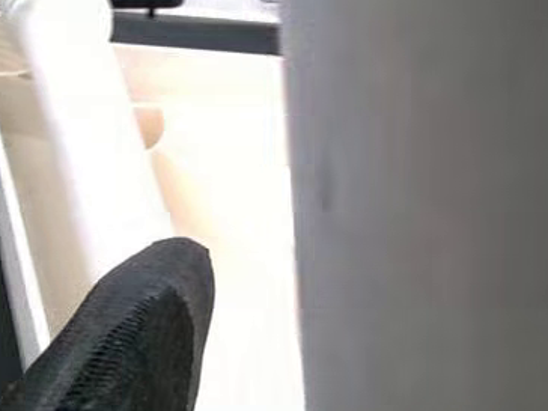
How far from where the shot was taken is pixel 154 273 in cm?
8.7

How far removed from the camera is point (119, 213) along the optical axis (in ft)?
0.706

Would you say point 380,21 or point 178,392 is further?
point 178,392

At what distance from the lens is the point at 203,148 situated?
1.019ft

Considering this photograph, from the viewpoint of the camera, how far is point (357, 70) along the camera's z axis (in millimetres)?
45

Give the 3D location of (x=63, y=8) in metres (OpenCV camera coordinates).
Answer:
(-0.088, -0.083, 0.259)

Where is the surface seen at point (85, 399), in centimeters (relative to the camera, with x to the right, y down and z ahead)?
(-1.9, 2.0, 6.5)

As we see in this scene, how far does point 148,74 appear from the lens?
338 mm

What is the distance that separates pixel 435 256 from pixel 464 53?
29 millimetres

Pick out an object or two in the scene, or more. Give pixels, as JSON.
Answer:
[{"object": "leg", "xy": [541, 203]}]

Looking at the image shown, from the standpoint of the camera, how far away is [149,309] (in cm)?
7.9

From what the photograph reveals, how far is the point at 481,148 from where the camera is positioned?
0.237 feet

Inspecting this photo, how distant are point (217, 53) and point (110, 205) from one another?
0.183 m

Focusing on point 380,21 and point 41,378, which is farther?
point 41,378

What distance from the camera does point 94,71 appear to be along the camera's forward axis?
0.823ft
